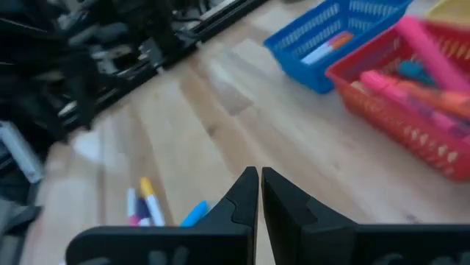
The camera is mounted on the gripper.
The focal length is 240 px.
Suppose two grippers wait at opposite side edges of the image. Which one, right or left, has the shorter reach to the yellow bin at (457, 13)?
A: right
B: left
A
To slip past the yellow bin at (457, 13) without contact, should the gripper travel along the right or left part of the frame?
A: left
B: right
A
